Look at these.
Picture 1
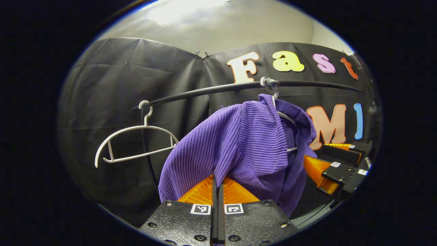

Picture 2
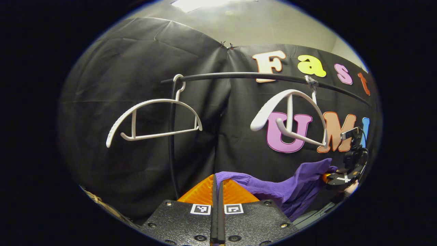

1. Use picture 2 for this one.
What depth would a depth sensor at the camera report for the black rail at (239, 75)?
22.7 cm, roughly.
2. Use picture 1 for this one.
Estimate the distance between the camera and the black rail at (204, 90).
I'd say 23.3 cm.
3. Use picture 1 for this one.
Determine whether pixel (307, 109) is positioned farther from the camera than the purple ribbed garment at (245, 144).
Yep
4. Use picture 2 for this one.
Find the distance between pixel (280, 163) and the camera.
It's 57.8 cm away.
